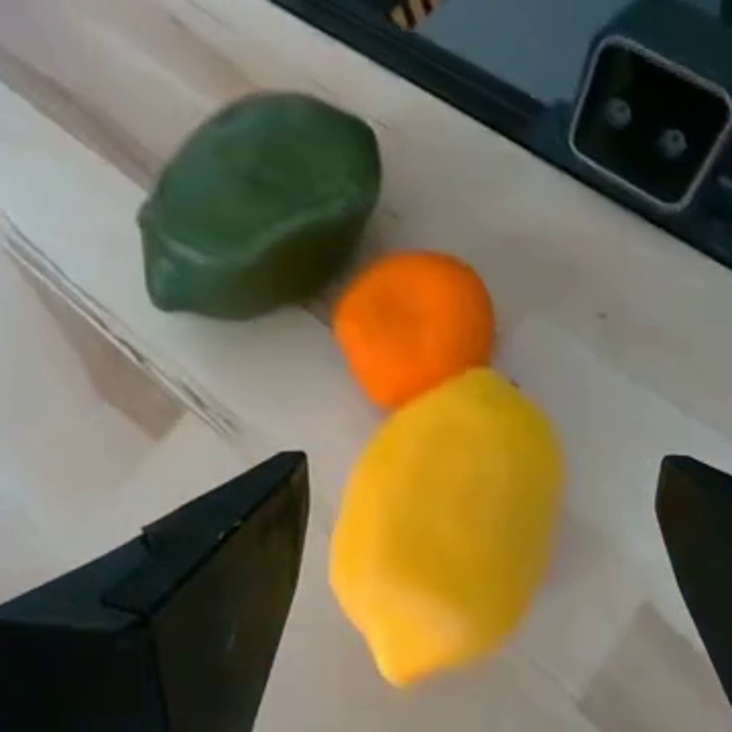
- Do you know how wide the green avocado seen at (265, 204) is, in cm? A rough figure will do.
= 5
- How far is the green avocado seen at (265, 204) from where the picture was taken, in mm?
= 162
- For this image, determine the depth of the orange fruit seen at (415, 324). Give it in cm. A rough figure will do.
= 16
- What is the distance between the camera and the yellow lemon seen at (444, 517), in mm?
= 126
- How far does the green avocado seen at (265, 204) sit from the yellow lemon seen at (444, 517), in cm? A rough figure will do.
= 9
